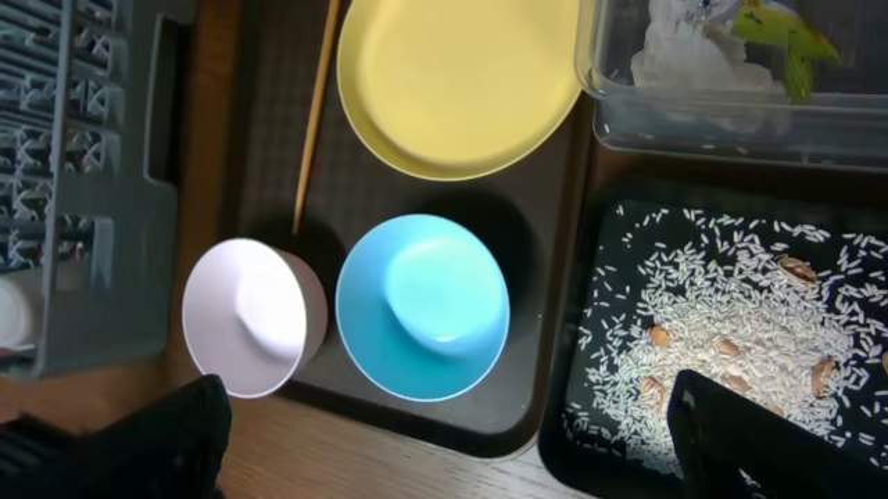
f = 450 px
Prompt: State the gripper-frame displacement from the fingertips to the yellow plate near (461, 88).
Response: right: 0.014 metres, up: 0.041 metres, forward: 0.271 metres

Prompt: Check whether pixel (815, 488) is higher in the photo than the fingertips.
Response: no

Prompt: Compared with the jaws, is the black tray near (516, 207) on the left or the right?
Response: right

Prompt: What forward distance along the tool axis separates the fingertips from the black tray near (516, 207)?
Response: 0.223 metres

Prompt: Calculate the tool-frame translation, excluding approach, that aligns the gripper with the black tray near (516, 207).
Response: right: 0.051 metres, down: 0.033 metres

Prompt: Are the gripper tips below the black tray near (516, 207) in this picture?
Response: yes

